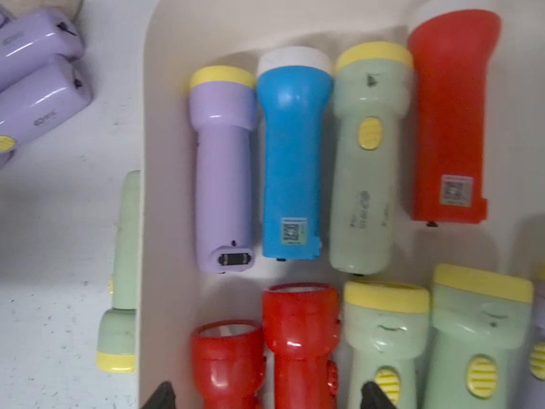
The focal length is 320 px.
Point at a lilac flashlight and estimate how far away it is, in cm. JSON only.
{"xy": [221, 100], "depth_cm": 19.7}
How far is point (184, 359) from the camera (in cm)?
18.7
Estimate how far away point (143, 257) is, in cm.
15.8
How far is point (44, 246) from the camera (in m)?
0.266
